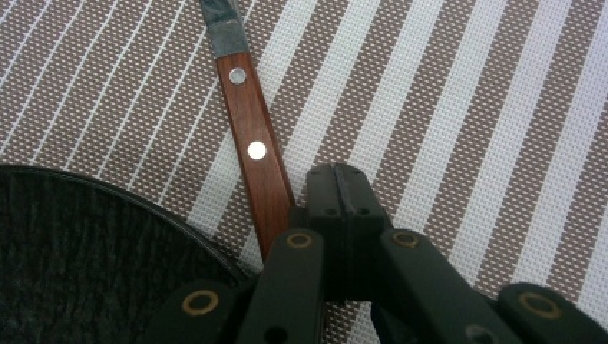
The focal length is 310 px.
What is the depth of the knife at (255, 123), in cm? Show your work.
Actual size ≈ 1.4 cm
Endpoints: (231, 130), (270, 120)
Size in pixels = √((270 − 231)² + (130 − 120)²) = 40 px
Distance from the camera = focal length × actual size / size in pixels = 310 × 1.4 / 40 = 10.8 cm
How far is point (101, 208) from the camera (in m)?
0.090
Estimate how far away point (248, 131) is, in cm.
10.5
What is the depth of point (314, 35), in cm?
11.9
